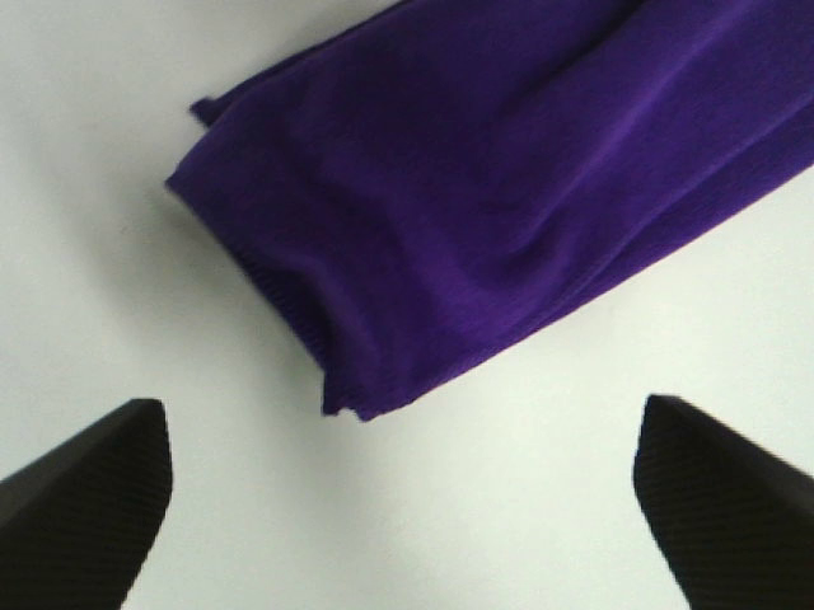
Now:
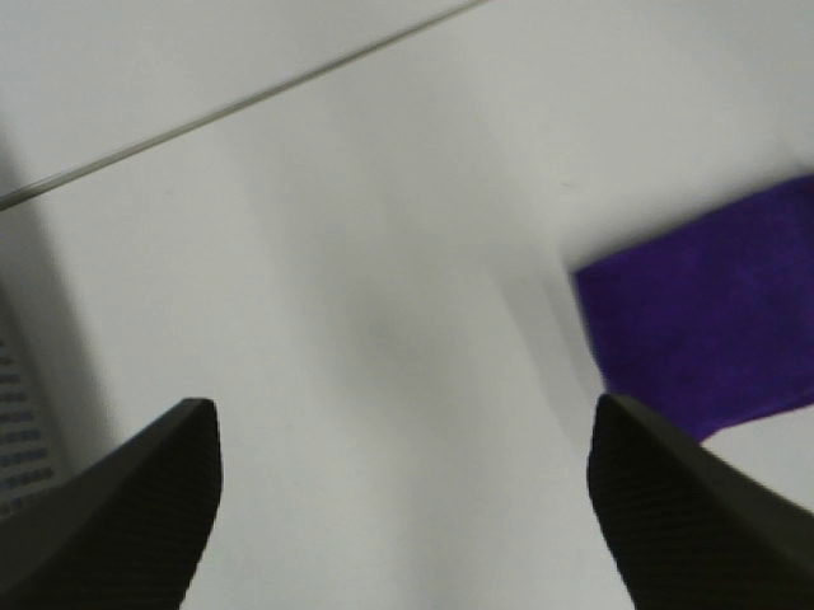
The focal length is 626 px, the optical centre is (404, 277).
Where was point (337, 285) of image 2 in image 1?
out of view
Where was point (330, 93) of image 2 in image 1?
out of view
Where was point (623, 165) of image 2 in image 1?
out of view
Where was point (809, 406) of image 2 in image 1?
out of view
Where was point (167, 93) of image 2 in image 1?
out of view
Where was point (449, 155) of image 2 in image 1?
out of view
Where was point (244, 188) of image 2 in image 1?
out of view
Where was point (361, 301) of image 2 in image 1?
out of view
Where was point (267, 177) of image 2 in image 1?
out of view
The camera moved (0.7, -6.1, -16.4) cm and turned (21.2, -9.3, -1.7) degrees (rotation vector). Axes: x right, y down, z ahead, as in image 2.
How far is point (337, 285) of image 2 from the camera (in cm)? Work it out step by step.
In image 1: out of view, so can't triangulate
Depth ≈ 37.4 cm
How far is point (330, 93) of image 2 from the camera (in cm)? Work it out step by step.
In image 1: out of view, so can't triangulate
Depth ≈ 39.2 cm
